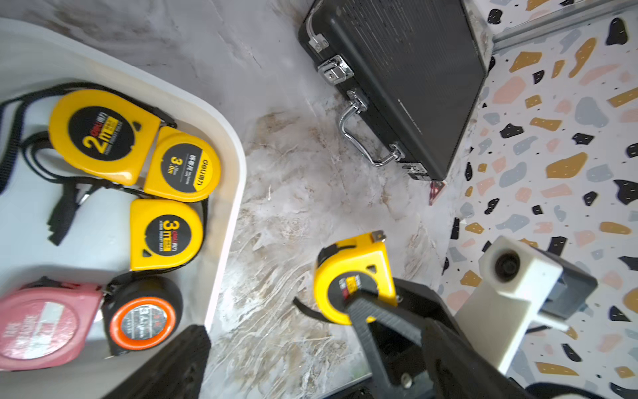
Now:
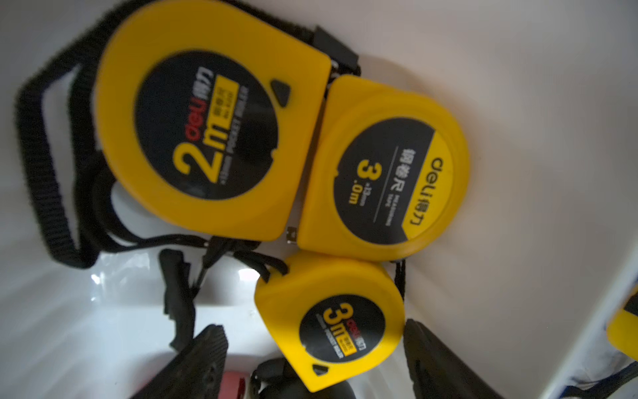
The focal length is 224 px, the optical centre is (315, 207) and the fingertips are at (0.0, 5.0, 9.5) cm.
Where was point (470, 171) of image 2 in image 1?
[222, 169]
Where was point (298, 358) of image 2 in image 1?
[137, 243]
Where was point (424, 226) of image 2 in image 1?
[203, 186]
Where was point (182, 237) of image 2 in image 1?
[78, 178]
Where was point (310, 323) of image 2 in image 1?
[154, 224]
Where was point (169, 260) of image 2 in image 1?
[71, 184]
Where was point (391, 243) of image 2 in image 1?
[189, 192]
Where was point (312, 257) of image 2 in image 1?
[153, 195]
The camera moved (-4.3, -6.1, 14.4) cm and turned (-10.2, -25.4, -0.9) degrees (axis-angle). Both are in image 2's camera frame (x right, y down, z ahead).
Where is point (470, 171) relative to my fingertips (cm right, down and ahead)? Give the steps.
Match in image 1: (222, 169)
Lens distortion: small
Corrected for the turn = (222, 169) rotated by (10.2, 25.4, 0.9) degrees = (326, 130)
Disparity in x = 326 - 470 = -144 px
Pixels from centre = 326 - 315 = 11 px
Depth = (focal length * move right - pixels from centre * move ahead) / disparity = (224 * (-4.3) - 11 * 14.4) / (-144) = (-963.2 - 158.4) / (-144) = -1121.6 / (-144) = 7.8 cm
Right of the camera = (x - centre x) * depth / focal length = (470 - 315) * 7.8 / 224 = 5.4 cm
Down from the camera = (y - centre y) * depth / focal length = (171 - 207) * 7.8 / 224 = -1.3 cm
Offset = (right, down, depth) - fingertips = (5.4, -1.3, 7.8) - (0.0, 5.0, 9.5) = (5.4, -6.3, -1.7) cm
If I closed now, would that point be between the fingertips? no
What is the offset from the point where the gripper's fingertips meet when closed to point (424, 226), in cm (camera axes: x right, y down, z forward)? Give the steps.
Match in image 1: (203, 186)
Lens distortion: small
Corrected for the turn = (203, 186) rotated by (10.2, 25.4, 0.9) degrees = (310, 148)
Disparity in x = 310 - 424 = -114 px
Pixels from centre = 310 - 315 = -5 px
Depth = (focal length * move right - pixels from centre * move ahead) / disparity = (224 * (-4.3) - (-5) * 14.4) / (-114) = (-963.2 - (-72)) / (-114) = -891.2 / (-114) = 7.8 cm
Right of the camera = (x - centre x) * depth / focal length = (424 - 315) * 7.8 / 224 = 3.8 cm
Down from the camera = (y - centre y) * depth / focal length = (226 - 207) * 7.8 / 224 = 0.7 cm
Offset = (right, down, depth) - fingertips = (3.8, 0.7, 7.8) - (0.0, 5.0, 9.5) = (3.8, -4.3, -1.7) cm
If I closed now, would that point be between the fingertips? no
